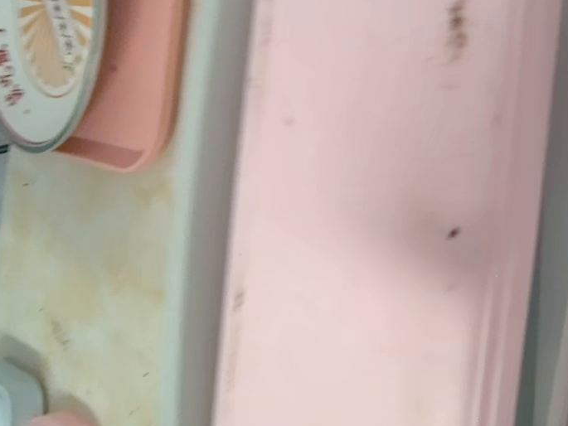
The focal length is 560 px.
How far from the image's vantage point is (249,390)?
0.16 m

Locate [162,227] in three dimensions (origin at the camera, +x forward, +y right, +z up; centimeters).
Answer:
(35.9, -6.9, -0.6)

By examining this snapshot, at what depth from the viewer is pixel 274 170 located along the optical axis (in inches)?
6.10

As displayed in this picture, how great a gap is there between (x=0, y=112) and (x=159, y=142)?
0.530 feet

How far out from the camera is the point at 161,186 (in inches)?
14.22

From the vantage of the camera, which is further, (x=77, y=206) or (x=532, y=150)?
(x=77, y=206)

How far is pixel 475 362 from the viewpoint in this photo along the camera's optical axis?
4.52 inches

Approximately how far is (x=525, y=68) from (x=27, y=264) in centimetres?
45.6

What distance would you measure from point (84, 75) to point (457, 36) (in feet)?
0.91

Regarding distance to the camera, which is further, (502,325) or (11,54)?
(11,54)

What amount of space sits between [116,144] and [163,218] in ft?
0.23

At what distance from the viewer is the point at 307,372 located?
14.8 centimetres

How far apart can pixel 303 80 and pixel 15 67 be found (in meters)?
0.36

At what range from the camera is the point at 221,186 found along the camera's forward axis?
0.17m

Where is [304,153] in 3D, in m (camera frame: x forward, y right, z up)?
(0.147, 0.006, 0.015)

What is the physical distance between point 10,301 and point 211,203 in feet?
1.29

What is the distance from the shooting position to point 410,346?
0.412 ft

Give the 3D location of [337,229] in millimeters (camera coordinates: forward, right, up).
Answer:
(139, 14, -4)

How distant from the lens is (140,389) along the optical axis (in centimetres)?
37.8

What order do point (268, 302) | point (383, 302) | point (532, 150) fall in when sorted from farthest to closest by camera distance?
point (268, 302) → point (383, 302) → point (532, 150)

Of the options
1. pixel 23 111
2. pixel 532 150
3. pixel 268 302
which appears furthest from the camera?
pixel 23 111

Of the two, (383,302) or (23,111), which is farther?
(23,111)

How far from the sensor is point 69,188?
44.4 cm
